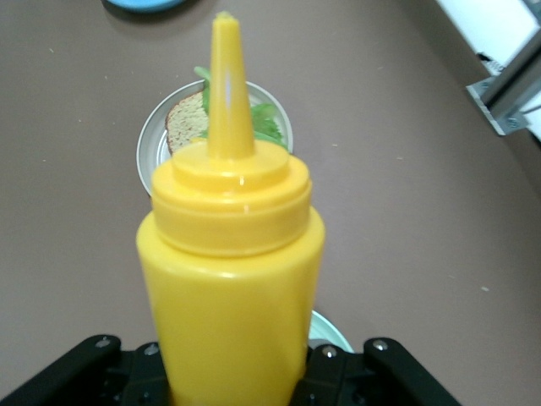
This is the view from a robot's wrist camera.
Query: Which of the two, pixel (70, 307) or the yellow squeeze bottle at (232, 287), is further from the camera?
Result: pixel (70, 307)
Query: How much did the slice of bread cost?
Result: The photo can't tell us what the bread cost.
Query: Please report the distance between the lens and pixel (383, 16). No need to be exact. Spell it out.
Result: forty-nine centimetres
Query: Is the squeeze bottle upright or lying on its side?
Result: The squeeze bottle is upright, with its nozzle pointing up.
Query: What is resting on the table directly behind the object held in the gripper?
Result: It is a plate with a slice of bread and some green leaves on it.
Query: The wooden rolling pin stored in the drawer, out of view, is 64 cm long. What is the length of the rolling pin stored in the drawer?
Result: 64 cm
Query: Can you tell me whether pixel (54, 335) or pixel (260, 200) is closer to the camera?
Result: pixel (260, 200)
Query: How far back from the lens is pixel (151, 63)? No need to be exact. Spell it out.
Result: fifty centimetres
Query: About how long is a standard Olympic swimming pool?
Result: A standard Olympic swimming pool is 50 metres long.
